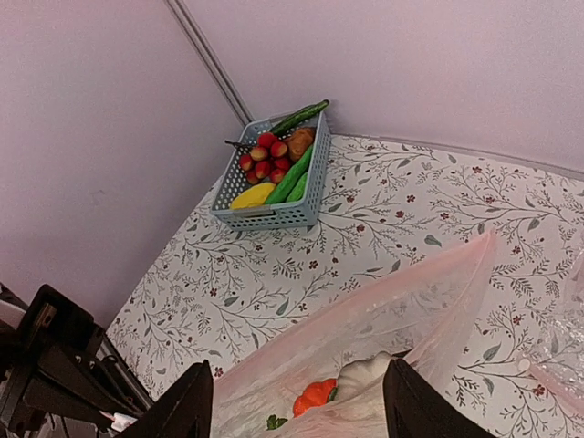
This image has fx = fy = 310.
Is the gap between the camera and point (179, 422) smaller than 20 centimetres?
Yes.
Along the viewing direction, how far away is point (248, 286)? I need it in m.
0.56 metres.
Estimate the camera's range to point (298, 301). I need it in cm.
51 centimetres.
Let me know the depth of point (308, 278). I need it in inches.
21 inches.
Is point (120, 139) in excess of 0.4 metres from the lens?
Yes.
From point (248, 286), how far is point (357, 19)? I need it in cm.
53 centimetres.
